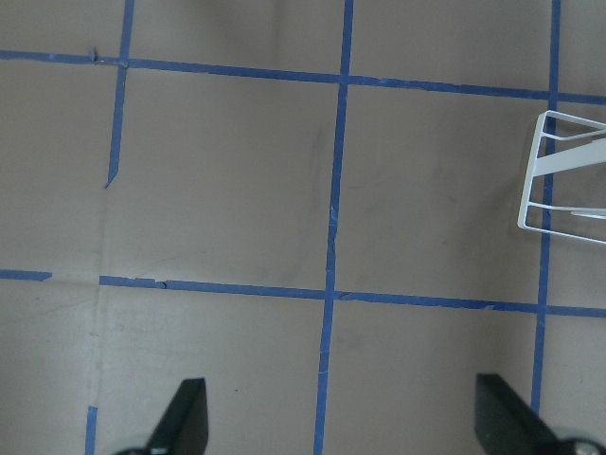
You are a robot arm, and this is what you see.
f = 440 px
Q1. So is the spot at <466, 389> further from the camera than 700 mm, would you say?
A1. no

Q2. Guess how far the spot at <302, 397> is from the lens. (in mm) Reply in plain English.
A2. It's 479 mm away.

Q3. need distance the spot at <302, 397> to the spot at <235, 253>
(in mm) Reply in plain English.
A3. It's about 173 mm.

Q4. In the actual world, the spot at <160, 66> is how far from the spot at <336, 182> in mm? Reply in plain English.
A4. My estimate is 231 mm.

Q5. ok so the spot at <188, 442> and the spot at <367, 147>, which one is further away from the camera in this shot
Reply in plain English.
A5. Looks like the spot at <367, 147>.

Q6. What distance separates the spot at <336, 182> from the camera in mm? Reply in plain English.
A6. Maybe 485 mm.

Q7. Is the spot at <160, 66> out past 300 mm from the camera?
A7. yes

